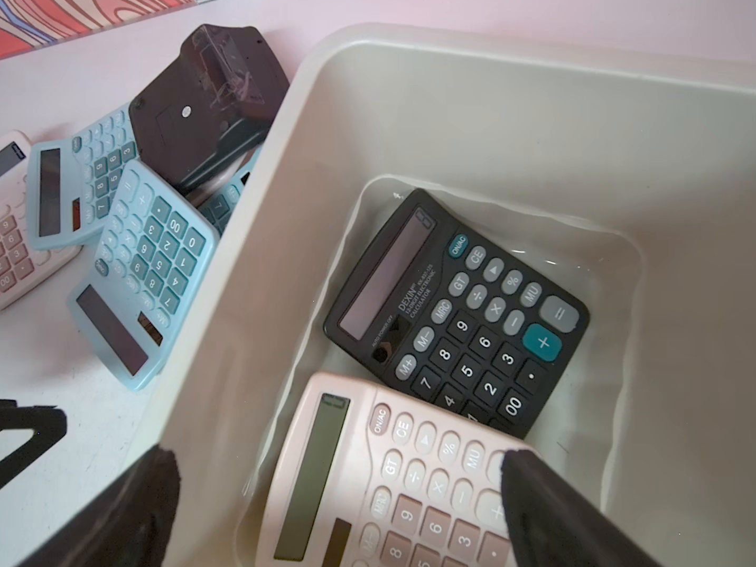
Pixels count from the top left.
Which horizontal and vertical shift centers the end effector on the box located at column 679, row 226 (metres)? Round it. 0.17 m right / 0.03 m up
Sideways adjustment for the black calculator located at column 460, row 309 (metres)? Round it. 0.08 m right
Please report the left/right offset of the pink calculator located at column 381, row 502 from the gripper. Measure in metres. Round it. 0.02 m right
